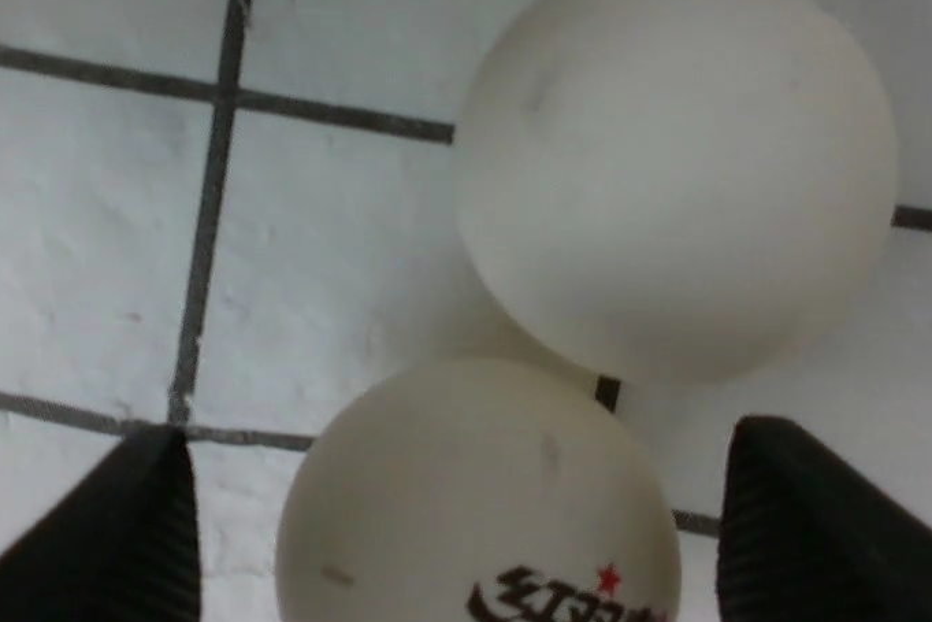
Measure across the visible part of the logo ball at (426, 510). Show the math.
Actual size ≈ 3.7 cm
Opposite edges: (282, 510), (669, 510)
Size in the image = 669 − 282 = 387 px
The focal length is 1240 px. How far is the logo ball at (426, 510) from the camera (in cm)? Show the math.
Distance = focal length × actual size / size in the image = 1240 × 3.7 / 387 = 11.9 cm
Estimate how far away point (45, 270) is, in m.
0.143
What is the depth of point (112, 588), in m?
0.092
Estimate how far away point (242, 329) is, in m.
0.143
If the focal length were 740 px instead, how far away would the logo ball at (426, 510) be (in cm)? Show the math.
Distance = focal length × actual size / size in the image = 740 × 3.7 / 387 = 7.1 cm
